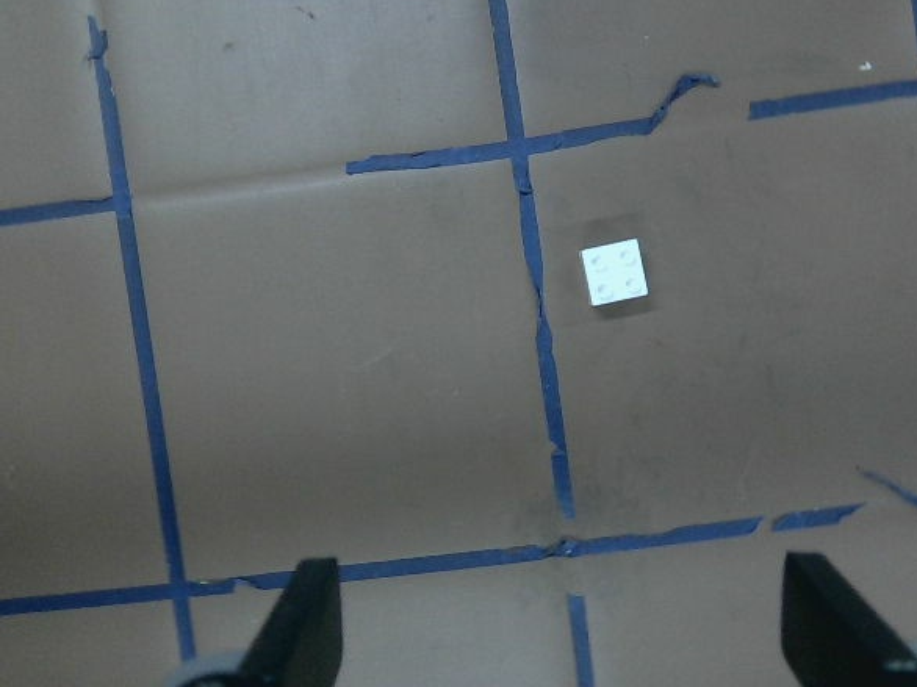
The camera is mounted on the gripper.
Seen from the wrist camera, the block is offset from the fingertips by 52 mm right.
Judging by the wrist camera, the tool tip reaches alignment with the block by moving up.
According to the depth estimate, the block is 408 mm from the camera.
